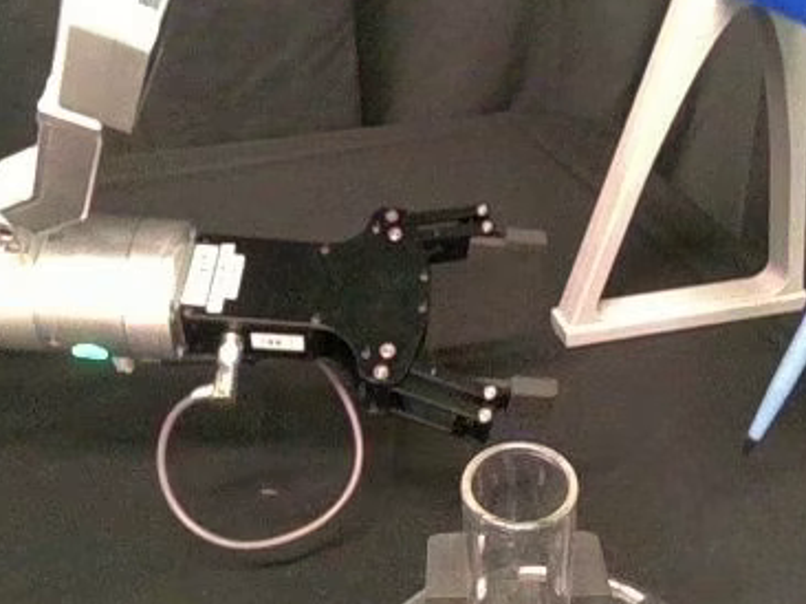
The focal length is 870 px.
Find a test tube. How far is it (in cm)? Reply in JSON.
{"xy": [520, 486], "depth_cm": 14.5}
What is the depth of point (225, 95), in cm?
72.6
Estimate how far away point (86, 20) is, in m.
0.227
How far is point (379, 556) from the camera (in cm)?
37.7
